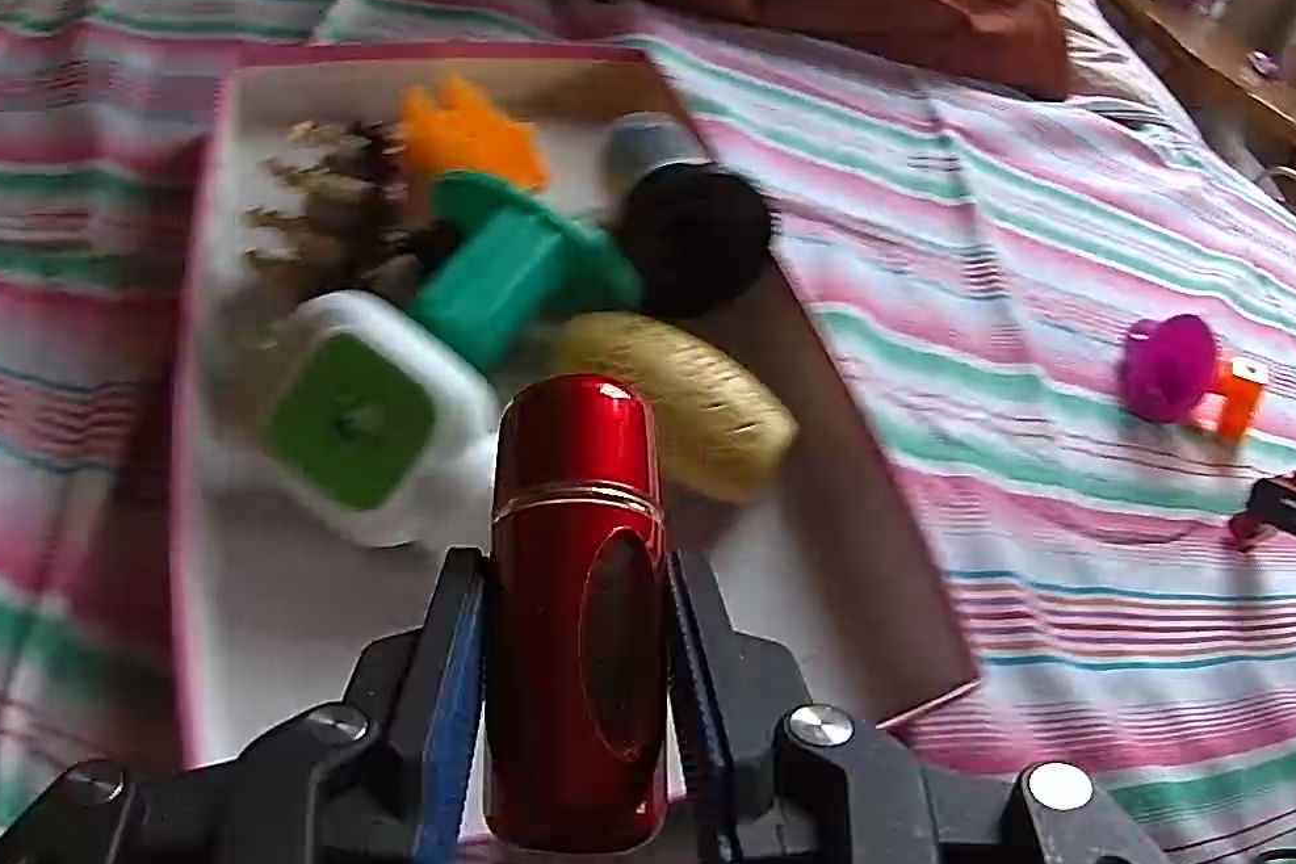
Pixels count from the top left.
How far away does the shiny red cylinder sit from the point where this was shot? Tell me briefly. Approximately 9.9 cm.
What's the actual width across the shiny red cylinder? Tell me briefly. Just about 2.4 cm.
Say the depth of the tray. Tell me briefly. Maybe 22.4 cm.
